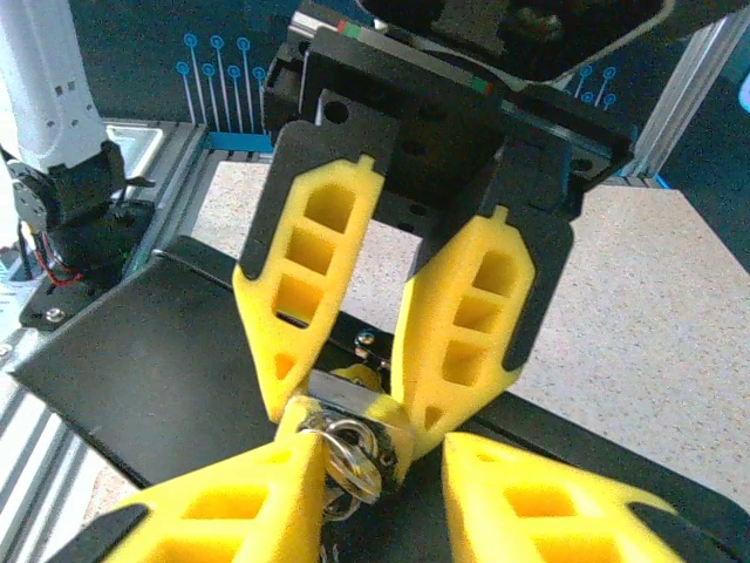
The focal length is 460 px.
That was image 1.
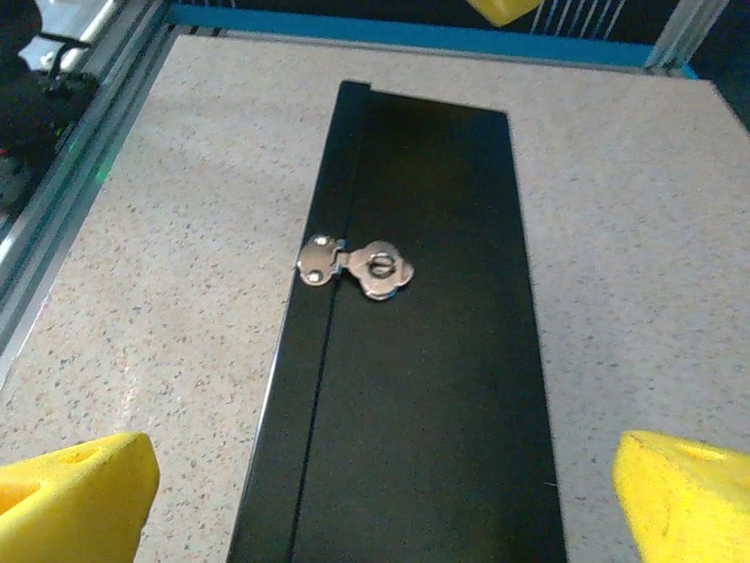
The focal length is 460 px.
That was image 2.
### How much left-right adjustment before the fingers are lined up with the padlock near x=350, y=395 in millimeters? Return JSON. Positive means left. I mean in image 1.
{"left_mm": 8}

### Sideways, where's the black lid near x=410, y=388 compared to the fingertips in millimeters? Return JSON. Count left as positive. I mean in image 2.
{"left_mm": -9}

